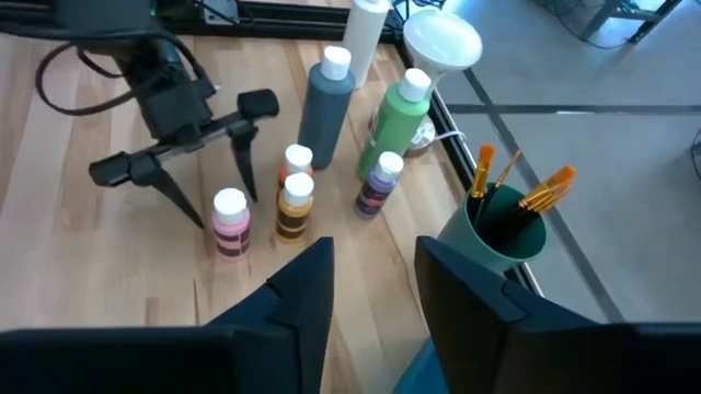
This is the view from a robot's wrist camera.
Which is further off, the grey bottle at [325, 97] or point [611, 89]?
I'd go with point [611, 89].
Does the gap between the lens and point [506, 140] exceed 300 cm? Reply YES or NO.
NO
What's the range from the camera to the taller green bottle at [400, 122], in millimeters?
Somewhere near 378 mm.
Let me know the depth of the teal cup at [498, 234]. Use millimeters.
I'd estimate 377 mm.
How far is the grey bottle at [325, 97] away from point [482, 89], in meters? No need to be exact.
Somewhere around 1.98 m.
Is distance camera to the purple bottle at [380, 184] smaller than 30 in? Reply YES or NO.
YES
